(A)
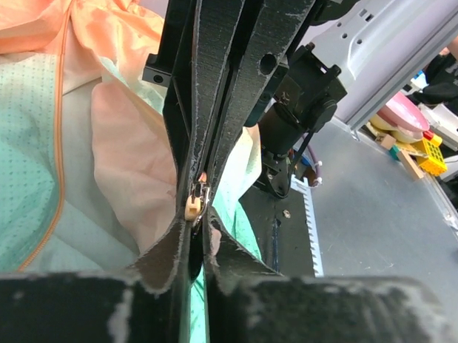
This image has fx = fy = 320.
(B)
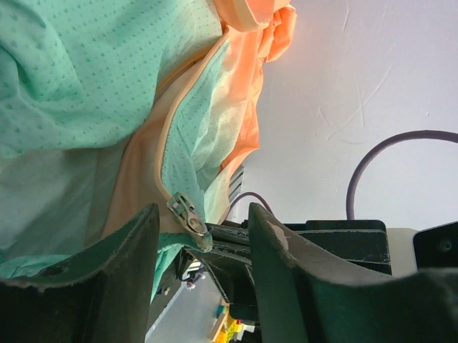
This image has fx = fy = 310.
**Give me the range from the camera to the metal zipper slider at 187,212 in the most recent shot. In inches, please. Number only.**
5.7

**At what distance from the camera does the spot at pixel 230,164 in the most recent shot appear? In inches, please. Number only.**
18.3

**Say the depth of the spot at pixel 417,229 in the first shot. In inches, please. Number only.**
23.4

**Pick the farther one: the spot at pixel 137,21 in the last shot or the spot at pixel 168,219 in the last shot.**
spot at pixel 137,21 in the last shot

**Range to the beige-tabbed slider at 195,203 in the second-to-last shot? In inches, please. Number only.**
5.0

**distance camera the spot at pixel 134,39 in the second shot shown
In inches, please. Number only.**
8.0

